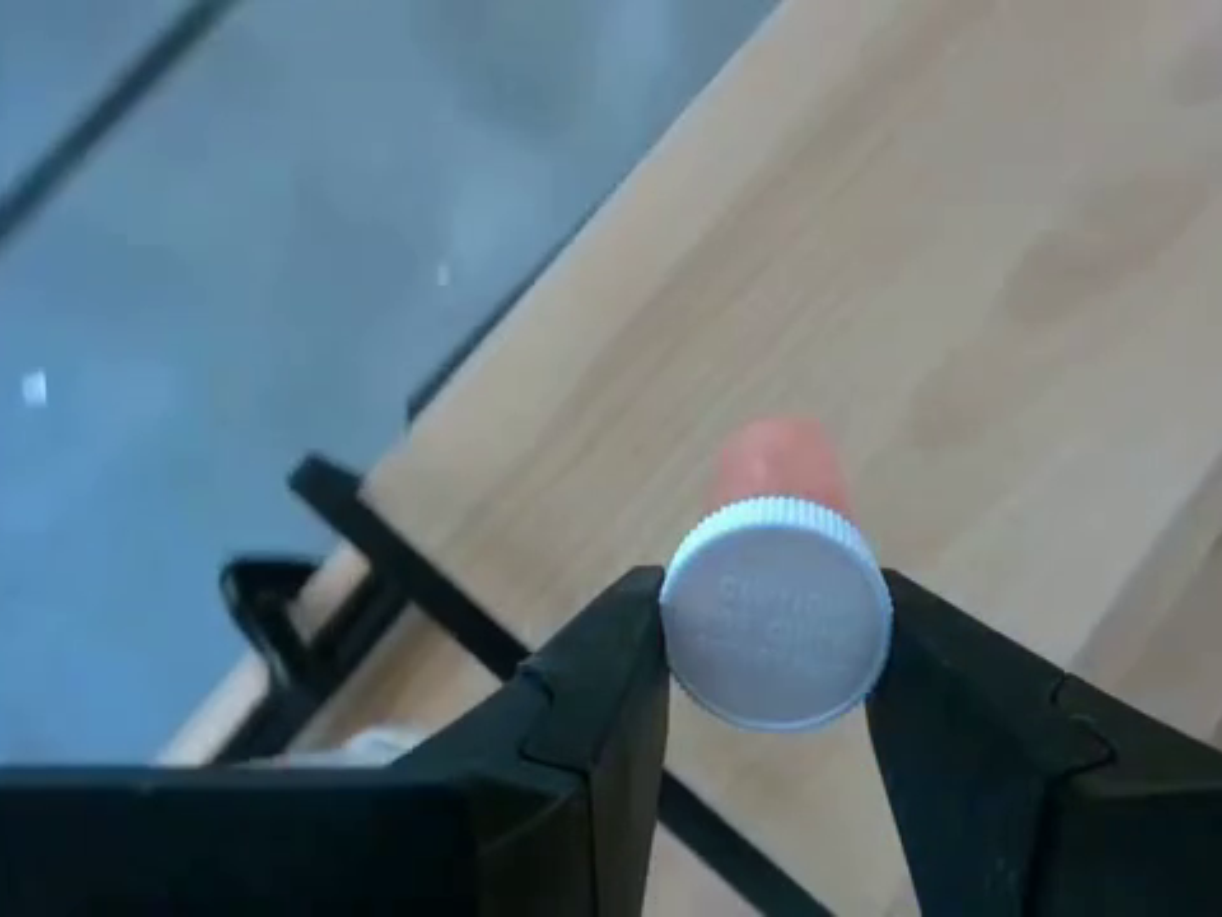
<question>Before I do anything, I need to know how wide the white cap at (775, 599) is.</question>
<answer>~26 millimeters.</answer>
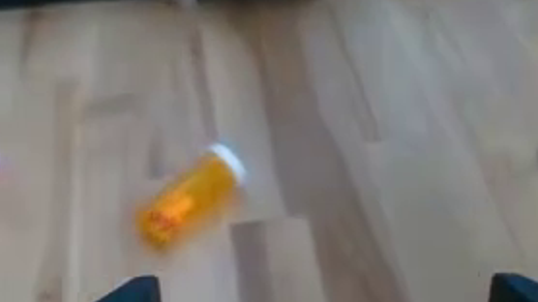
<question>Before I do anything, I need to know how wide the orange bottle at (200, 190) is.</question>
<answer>~27 millimeters.</answer>
